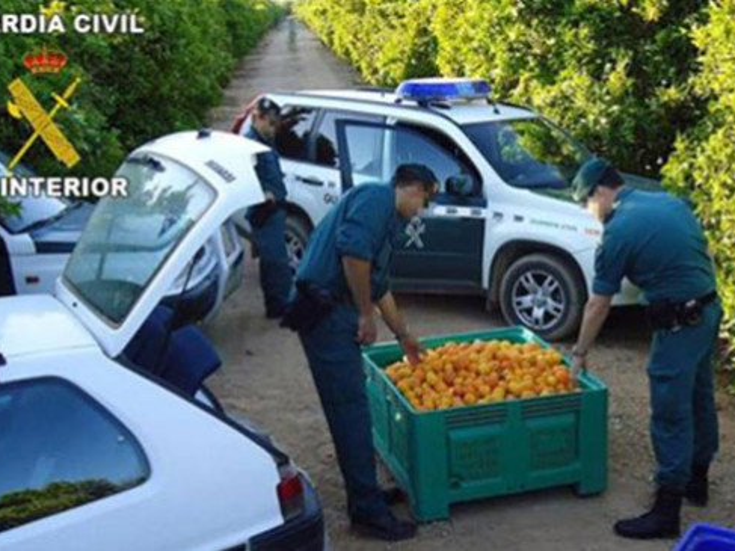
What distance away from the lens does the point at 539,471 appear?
229 inches

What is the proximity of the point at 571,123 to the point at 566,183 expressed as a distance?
187 centimetres

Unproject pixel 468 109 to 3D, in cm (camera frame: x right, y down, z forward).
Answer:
(91, -150, 931)

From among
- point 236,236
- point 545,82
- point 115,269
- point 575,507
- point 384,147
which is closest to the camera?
point 115,269

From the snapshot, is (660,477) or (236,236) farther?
(236,236)

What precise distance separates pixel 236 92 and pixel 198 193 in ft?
89.4

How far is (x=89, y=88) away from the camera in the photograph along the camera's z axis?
12.0m

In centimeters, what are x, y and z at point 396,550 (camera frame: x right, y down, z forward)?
(15, 146, 550)

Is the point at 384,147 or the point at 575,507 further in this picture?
the point at 384,147

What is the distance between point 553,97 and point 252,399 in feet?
15.8

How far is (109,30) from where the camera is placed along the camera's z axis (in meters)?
12.4

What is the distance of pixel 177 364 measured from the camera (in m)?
4.83

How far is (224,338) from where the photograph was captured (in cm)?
923

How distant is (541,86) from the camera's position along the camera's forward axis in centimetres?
1127

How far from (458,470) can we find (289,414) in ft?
6.87

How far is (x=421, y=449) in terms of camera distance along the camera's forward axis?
556cm

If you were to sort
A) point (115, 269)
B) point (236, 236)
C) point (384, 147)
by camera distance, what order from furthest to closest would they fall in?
point (384, 147) → point (236, 236) → point (115, 269)

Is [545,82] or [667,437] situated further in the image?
[545,82]

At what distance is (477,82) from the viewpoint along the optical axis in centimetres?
962

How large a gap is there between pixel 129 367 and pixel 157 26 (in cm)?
1148

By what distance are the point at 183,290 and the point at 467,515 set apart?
2262mm

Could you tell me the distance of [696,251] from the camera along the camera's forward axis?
5.34m

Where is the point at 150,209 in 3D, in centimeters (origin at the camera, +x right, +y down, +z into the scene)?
(-107, -33, 517)
